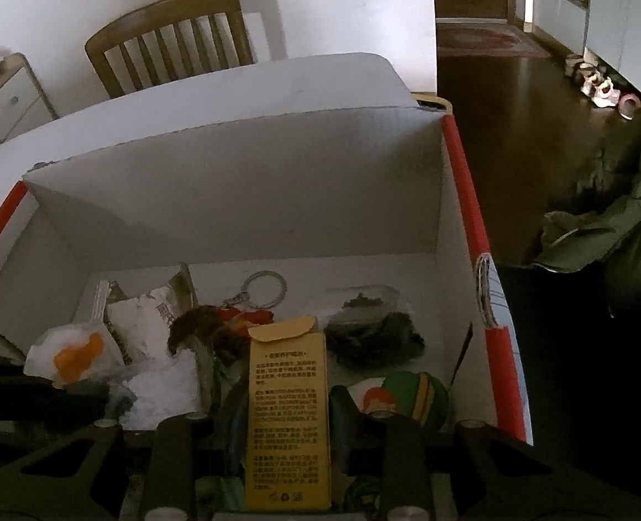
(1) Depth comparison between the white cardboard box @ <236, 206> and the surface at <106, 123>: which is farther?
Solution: The surface at <106, 123> is the more distant one.
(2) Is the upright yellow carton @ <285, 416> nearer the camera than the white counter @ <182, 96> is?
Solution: Yes
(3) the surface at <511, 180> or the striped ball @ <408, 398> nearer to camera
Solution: That's the striped ball @ <408, 398>.
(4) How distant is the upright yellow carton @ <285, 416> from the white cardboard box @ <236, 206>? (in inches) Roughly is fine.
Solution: Close to 6 in.
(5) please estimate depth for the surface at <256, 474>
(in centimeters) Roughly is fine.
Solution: The depth is 11 cm.
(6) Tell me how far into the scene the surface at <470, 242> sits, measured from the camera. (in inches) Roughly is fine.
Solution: The depth is 5 in.
